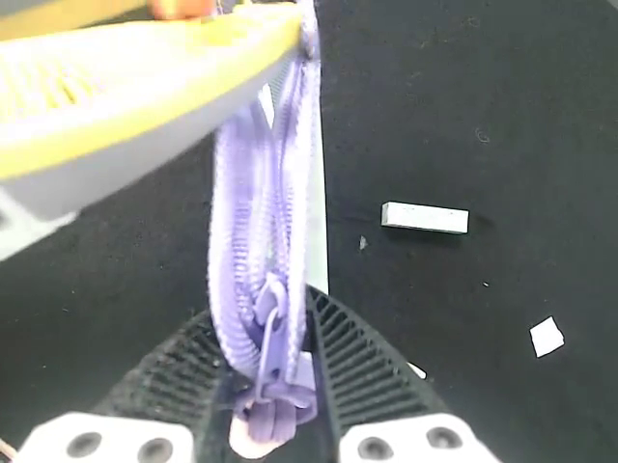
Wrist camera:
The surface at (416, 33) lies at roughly 0.34 meters from the camera.
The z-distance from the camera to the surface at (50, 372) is 0.28 meters.
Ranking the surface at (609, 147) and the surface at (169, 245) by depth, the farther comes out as the surface at (609, 147).
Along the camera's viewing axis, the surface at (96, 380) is 0.28 meters out.
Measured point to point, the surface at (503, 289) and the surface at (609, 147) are 0.15 meters apart.
